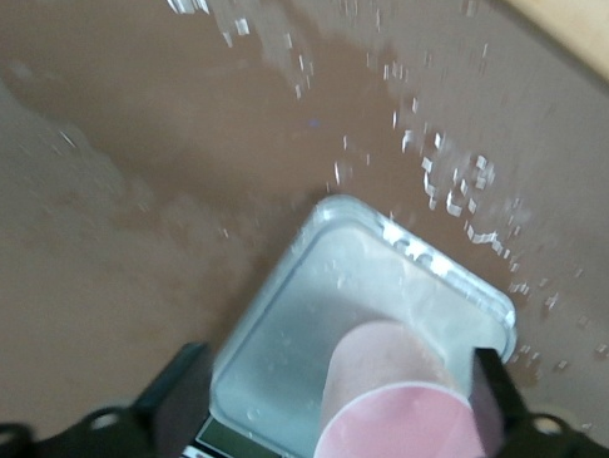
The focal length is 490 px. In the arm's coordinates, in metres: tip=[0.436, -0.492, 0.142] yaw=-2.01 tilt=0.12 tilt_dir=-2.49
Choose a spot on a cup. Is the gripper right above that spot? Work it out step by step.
Cup: pixel (400, 427)
Spot straight below the gripper: (333, 278)
Gap right in the image: about 0.034 m
Gap up in the image: about -0.077 m
Image right, in the arm's axes = (cos(yaw), sin(yaw)) = (cos(-2.01), sin(-2.01)) = (-0.425, -0.905)
Image up, in the arm's axes = (-sin(yaw), cos(yaw)) = (0.905, -0.425)
Move = gap right * image right + gap up * image up = 0.034 * (-0.425, -0.905) + (-0.077) * (0.905, -0.425) = (-0.084, 0.002) m
New position = tip + move = (0.436, -0.492) + (-0.084, 0.002) = (0.352, -0.490) m
Length of the move = sqrt((-0.084)^2 + 0.002^2) = 0.084 m
Lined up (within 0.02 m)? 0.084 >= 0.02, so no
